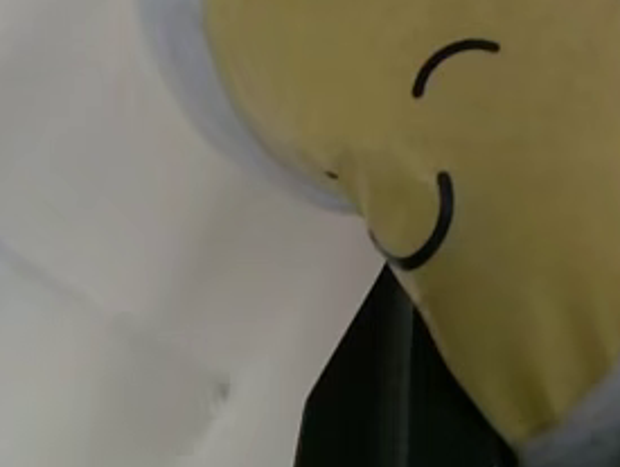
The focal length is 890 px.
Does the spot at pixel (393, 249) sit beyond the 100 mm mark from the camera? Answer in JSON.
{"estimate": false}
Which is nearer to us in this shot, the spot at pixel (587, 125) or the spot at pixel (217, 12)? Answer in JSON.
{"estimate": "spot at pixel (587, 125)"}
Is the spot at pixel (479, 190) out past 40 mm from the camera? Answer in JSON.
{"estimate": true}
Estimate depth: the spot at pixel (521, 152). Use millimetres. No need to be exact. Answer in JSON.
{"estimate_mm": 61}
